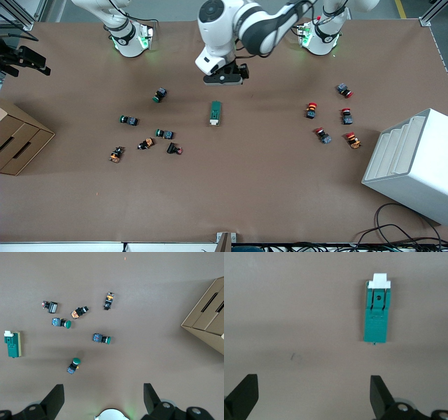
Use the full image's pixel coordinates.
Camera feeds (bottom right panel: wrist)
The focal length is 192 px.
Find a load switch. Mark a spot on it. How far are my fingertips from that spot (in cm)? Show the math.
Where the fingertips would meet: pixel (313, 385), depth ≈ 16.4 cm
Load switch: pixel (377, 311), depth ≈ 36.3 cm
Forward = object depth - fingertip depth = 36.3 - 16.4 = 19.9 cm
Right of the fingertips ≈ 10.9 cm
Down from the fingertips ≈ -6.6 cm
Total distance = sqrt(forward^2 + right^2 + down^2) = sqrt(19.9^2 + 10.9^2 + (-6.6)^2) = 23.6 cm
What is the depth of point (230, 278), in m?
0.433
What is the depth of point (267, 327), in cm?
43.8
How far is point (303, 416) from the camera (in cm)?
45.8
